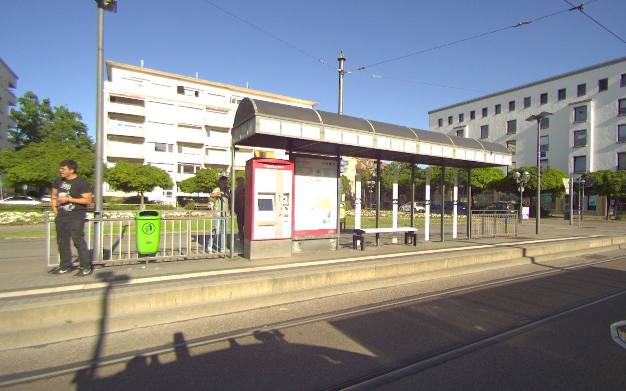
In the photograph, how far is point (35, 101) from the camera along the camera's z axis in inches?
2351

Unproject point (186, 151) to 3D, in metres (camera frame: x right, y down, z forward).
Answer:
(-21.79, -7.55, 54.04)

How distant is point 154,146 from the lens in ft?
164

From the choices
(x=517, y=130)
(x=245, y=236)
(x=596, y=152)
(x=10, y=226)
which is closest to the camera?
(x=245, y=236)

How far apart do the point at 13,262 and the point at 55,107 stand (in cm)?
7527

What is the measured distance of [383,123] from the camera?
7.07 meters

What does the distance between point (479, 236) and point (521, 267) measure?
3.39 meters

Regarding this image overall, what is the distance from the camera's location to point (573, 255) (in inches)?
355

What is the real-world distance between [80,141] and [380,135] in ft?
265

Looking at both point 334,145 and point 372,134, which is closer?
point 372,134

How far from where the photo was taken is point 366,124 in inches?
265

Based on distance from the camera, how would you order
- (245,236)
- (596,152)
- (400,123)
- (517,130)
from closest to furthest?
1. (245,236)
2. (400,123)
3. (596,152)
4. (517,130)

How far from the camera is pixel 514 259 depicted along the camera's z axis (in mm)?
7850

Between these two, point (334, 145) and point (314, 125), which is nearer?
point (314, 125)

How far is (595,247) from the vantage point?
10.3 m

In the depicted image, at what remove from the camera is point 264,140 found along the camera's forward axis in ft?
22.6

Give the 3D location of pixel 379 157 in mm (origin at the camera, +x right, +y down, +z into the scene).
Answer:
(1719, -1031, 8565)

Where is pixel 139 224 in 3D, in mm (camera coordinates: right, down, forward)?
(-2972, 439, 5412)

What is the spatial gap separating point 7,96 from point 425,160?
60.1 meters

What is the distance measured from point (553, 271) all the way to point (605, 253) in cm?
444

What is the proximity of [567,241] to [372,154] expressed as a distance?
22.0 ft

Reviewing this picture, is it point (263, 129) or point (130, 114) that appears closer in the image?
point (263, 129)

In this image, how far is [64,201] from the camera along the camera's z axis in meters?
4.79
